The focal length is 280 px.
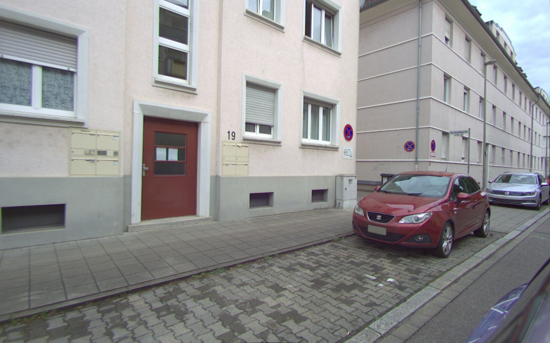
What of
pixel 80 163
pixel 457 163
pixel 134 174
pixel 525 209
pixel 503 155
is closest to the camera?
pixel 80 163

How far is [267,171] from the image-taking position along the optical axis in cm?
767

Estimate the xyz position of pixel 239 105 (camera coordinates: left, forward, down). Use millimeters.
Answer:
(793, 7059, -1490)

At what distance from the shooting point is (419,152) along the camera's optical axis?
46.9ft

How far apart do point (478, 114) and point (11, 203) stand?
76.4 ft

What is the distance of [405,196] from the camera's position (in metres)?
5.21

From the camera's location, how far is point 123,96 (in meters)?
5.50

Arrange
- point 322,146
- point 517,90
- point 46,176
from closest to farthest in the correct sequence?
point 46,176 → point 322,146 → point 517,90

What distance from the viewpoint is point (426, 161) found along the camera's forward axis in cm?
1409

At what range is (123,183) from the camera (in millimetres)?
5341

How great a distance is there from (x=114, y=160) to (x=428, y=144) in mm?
13799

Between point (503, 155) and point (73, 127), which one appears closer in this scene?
point (73, 127)

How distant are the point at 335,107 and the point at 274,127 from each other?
282 centimetres

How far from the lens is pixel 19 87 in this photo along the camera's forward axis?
4574mm

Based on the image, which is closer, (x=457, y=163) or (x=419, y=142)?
(x=419, y=142)

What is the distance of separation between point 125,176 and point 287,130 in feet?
14.3

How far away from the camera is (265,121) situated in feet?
25.7

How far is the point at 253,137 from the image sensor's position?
7.25 meters

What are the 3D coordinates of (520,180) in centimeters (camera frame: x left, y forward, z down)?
(-1215, 1389, 58)

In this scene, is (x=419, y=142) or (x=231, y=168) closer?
(x=231, y=168)

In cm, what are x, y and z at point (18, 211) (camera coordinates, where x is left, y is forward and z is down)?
(404, 454, 67)

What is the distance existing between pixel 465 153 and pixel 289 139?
49.5 feet

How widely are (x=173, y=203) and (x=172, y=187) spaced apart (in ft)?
1.18
